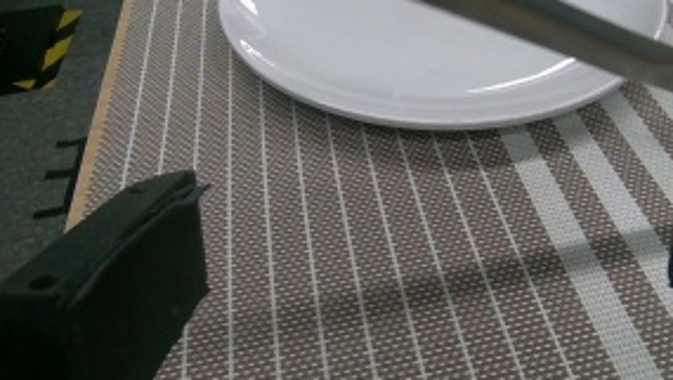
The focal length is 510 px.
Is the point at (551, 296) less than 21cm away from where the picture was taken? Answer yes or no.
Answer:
yes
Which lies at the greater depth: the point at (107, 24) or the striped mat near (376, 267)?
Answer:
point at (107, 24)
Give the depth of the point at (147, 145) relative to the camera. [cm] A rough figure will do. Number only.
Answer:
20
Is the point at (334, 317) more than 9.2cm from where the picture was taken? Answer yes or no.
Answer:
yes
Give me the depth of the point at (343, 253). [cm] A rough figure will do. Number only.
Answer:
16
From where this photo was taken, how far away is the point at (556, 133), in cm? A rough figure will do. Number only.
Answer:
19
